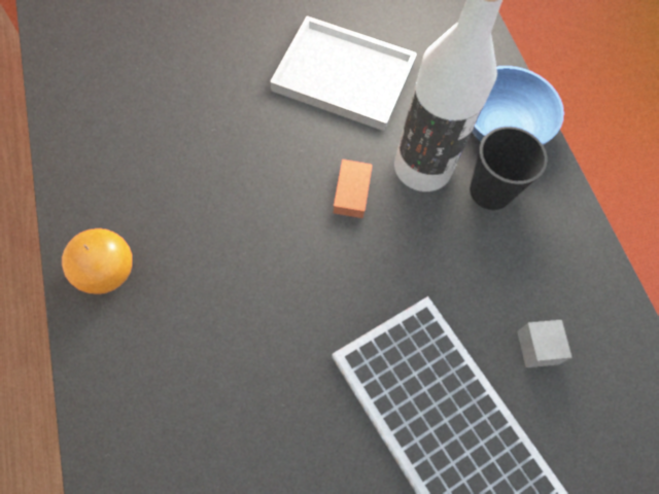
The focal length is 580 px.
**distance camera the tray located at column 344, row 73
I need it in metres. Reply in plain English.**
It's 0.807 meters away.

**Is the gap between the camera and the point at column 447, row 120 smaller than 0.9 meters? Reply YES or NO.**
YES

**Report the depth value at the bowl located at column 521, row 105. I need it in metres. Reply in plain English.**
Approximately 0.791 meters.

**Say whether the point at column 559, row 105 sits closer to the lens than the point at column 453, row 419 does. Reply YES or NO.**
NO

